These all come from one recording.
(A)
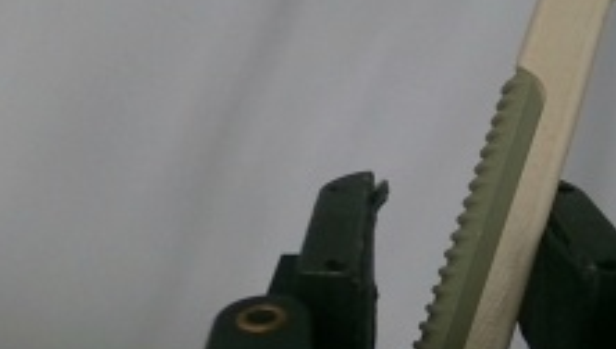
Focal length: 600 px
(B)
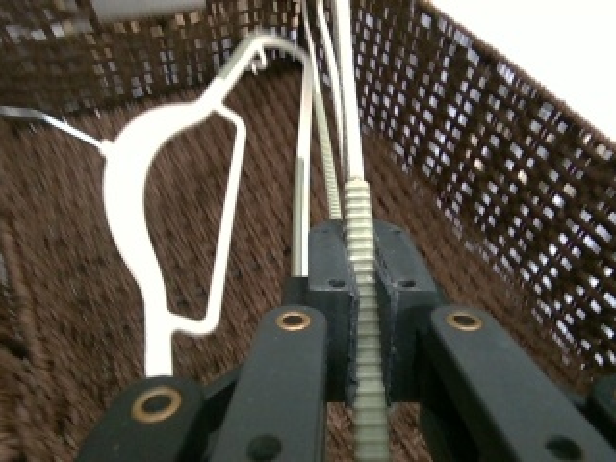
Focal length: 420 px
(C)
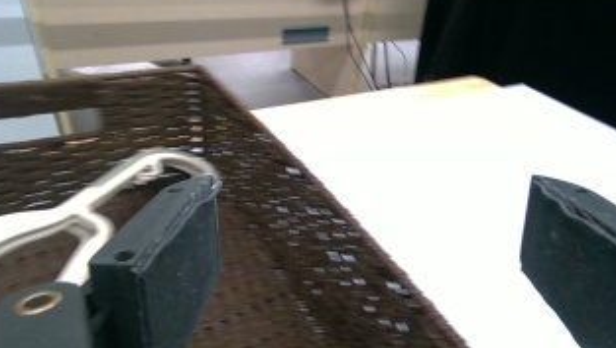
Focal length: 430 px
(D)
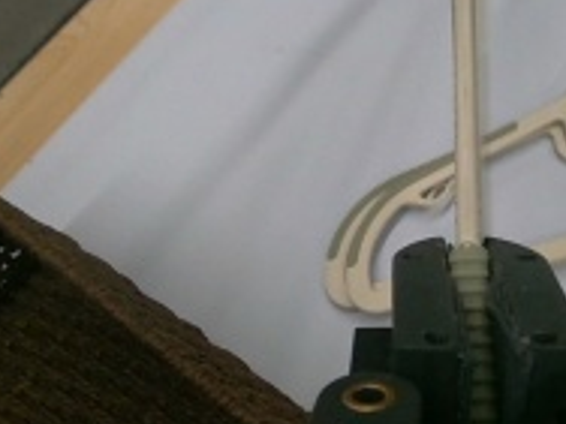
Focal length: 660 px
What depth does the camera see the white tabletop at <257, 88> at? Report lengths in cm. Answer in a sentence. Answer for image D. In camera coordinates, the white tabletop at <257, 88> has a depth of 42 cm.
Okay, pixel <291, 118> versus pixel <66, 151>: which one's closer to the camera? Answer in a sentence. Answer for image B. Between pixel <291, 118> and pixel <66, 151>, the one that comes first in depth is pixel <66, 151>.
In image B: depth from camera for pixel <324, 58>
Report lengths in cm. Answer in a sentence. From the lens, pixel <324, 58> is about 38 cm away.
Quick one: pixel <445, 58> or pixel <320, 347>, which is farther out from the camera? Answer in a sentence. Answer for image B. Measured from the camera, the farther of pixel <320, 347> and pixel <445, 58> is pixel <445, 58>.
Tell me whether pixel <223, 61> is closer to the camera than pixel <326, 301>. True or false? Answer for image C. False
